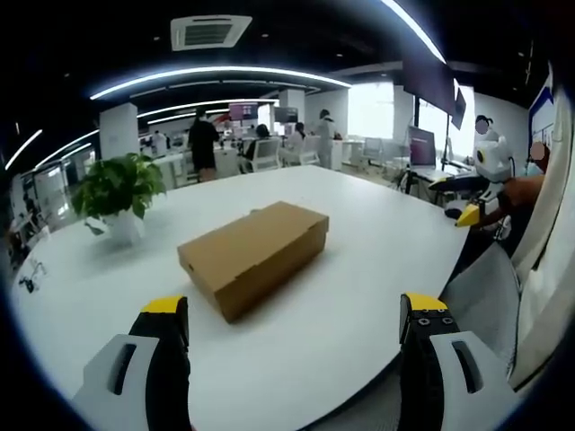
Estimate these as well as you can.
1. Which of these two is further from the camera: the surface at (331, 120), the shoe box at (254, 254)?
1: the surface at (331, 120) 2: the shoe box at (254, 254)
1
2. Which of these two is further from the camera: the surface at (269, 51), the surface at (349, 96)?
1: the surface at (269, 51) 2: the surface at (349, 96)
2
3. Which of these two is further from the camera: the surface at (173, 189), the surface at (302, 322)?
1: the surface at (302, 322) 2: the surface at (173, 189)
2
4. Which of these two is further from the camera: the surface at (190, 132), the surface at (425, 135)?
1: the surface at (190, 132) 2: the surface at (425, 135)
1
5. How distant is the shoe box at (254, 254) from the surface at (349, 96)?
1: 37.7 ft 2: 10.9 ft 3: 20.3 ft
3
